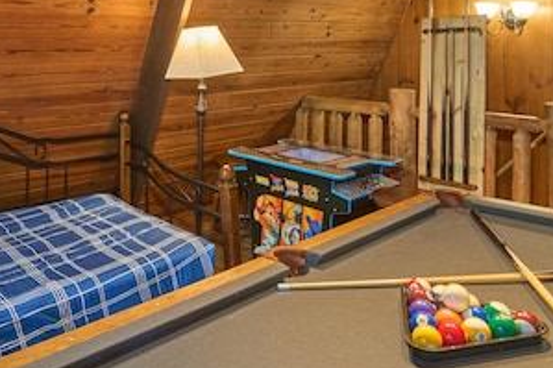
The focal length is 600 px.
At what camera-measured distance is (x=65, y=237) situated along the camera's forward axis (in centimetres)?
243

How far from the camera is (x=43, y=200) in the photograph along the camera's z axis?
3142mm

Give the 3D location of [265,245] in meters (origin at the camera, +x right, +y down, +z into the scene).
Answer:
(-0.08, 0.34, 3.41)

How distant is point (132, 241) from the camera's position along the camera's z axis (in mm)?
2383

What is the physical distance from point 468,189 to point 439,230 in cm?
154

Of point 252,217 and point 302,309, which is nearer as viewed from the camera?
point 302,309

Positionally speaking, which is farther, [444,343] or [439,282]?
[439,282]

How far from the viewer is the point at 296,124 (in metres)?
4.29

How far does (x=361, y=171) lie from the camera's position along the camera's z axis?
3137 millimetres

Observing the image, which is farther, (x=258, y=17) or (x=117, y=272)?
(x=258, y=17)

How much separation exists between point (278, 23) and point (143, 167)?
1.17 m

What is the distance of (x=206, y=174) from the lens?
4031mm

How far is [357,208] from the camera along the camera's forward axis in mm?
3064

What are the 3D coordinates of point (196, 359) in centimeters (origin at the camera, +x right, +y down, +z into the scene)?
(-15, 32, 109)

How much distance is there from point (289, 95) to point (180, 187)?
1.00 meters

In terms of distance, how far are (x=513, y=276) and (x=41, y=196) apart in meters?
2.45

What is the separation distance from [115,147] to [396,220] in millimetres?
1998

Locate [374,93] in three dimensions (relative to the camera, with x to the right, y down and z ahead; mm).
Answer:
(712, -685, 4639)

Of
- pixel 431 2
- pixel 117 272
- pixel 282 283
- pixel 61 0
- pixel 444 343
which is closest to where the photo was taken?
pixel 444 343

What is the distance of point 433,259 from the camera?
1.64m

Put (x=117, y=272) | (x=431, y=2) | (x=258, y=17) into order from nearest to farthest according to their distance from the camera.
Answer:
(x=117, y=272)
(x=258, y=17)
(x=431, y=2)

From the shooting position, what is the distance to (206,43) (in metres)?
2.80

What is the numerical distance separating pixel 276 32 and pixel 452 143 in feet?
3.88
